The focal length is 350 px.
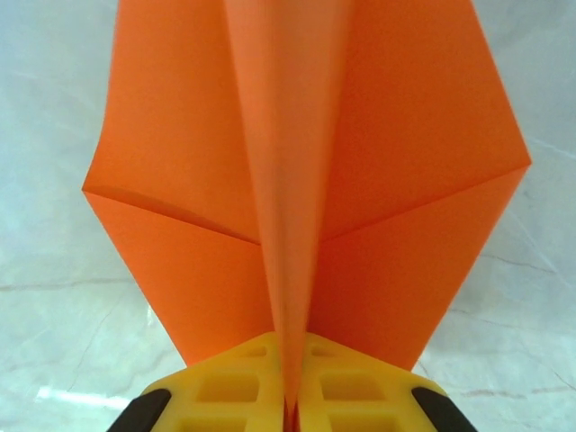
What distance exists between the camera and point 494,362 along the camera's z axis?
0.099 metres

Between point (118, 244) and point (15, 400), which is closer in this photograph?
point (118, 244)

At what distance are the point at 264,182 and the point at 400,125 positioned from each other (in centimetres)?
3.4

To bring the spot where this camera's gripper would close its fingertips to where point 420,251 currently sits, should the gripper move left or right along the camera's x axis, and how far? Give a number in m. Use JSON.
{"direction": "right", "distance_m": 0.031}

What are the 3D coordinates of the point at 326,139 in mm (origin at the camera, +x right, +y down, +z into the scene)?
(10, -18, 83)

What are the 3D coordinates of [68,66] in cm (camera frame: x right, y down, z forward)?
(-5.5, -3.8, 8.9)

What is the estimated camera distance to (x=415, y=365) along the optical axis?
101 millimetres

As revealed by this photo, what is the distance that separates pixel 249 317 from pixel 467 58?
0.080m

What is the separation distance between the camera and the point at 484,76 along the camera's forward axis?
75 mm

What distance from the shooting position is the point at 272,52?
79mm

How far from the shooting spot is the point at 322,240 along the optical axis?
88 millimetres

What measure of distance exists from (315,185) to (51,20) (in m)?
0.077

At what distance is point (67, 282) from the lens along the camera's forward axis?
0.106m

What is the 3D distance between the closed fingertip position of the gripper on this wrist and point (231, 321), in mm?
17

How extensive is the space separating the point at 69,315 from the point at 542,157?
5.45 inches

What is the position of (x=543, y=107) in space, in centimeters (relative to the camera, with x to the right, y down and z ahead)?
(6.0, -2.5, 8.0)

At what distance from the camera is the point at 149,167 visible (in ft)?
0.289

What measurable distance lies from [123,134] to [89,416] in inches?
3.86

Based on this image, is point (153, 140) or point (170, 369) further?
point (170, 369)

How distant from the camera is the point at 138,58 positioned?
8.3cm

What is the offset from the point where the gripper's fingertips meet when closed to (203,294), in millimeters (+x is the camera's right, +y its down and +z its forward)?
(-23, -14, 2)

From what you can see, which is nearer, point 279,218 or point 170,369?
point 279,218

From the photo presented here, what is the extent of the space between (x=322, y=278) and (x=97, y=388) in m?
0.087

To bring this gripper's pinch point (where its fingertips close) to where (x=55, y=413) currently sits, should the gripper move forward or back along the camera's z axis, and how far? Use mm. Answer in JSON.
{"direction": "forward", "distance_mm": 28}

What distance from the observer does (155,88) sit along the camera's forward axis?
0.277 ft
